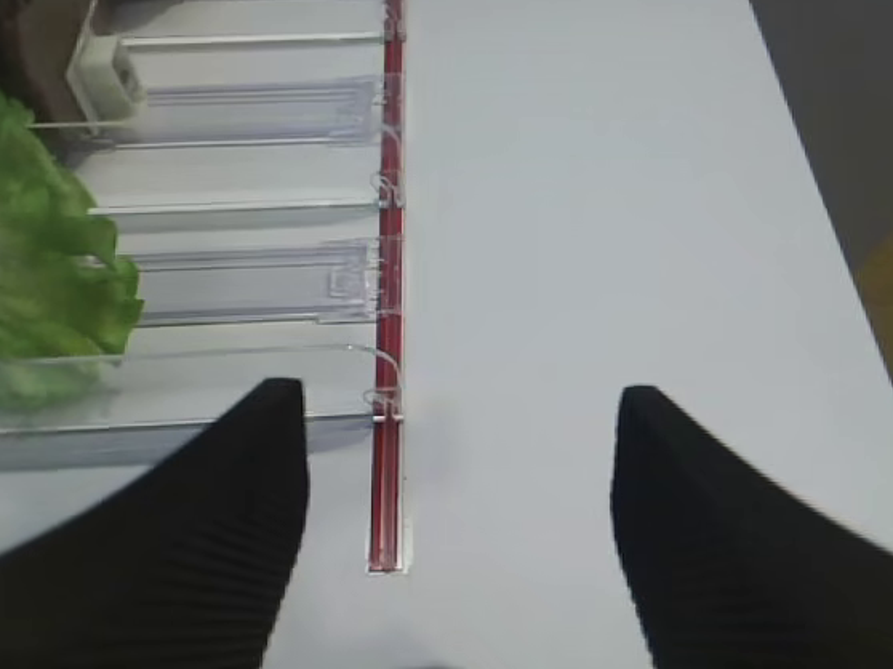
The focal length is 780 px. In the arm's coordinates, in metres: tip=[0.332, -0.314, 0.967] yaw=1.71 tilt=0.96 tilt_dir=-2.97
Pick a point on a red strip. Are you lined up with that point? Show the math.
Red strip: at (383, 560)
Where the gripper would land if lowered straight down: (488, 613)
Offset right in the image ≈ -0.037 m
Offset up in the image ≈ 0.016 m
Image right, in the arm's axes = (cos(yaw), sin(yaw)) = (cos(1.71), sin(1.71)) = (-0.139, 0.990)
Image up, in the arm's axes = (-sin(yaw), cos(yaw)) = (-0.990, -0.139)
Move = offset right · image right + offset up · image up = -0.037 · (-0.139, 0.990) + 0.016 · (-0.990, -0.139) = (-0.011, -0.039) m
Target = tip + move = (0.332, -0.314) + (-0.011, -0.039) = (0.321, -0.353) m
Distance to move = √((-0.011)² + (-0.039)²) = 0.041 m
Lined up (within 0.02 m)? 0.041 ≥ 0.02, so no
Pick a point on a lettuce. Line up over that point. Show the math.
Lettuce: at (56, 292)
Where the gripper would land if lowered straight down: (488, 613)
Offset right in the image ≈ -0.151 m
Offset up in the image ≈ 0.096 m
Image right, in the arm's axes = (cos(yaw), sin(yaw)) = (cos(1.71), sin(1.71)) = (-0.139, 0.990)
Image up, in the arm's axes = (-sin(yaw), cos(yaw)) = (-0.990, -0.139)
Move = offset right · image right + offset up · image up = -0.151 · (-0.139, 0.990) + 0.096 · (-0.990, -0.139) = (-0.074, -0.163) m
Target = tip + move = (0.332, -0.314) + (-0.074, -0.163) = (0.258, -0.477) m
Distance to move = √((-0.074)² + (-0.163)²) = 0.179 m
Lined up before the move (within 0.02 m)? 0.179 ≥ 0.02, so no
